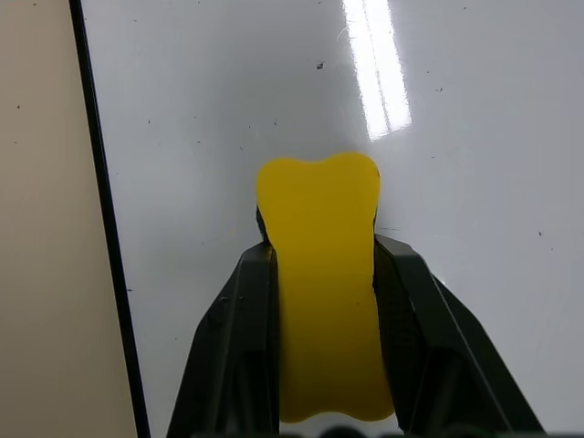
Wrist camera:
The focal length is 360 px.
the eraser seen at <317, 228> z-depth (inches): 3.3
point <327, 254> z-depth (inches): 3.3
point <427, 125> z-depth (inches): 4.7
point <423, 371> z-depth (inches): 2.5
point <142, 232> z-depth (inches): 4.7
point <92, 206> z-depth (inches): 4.7
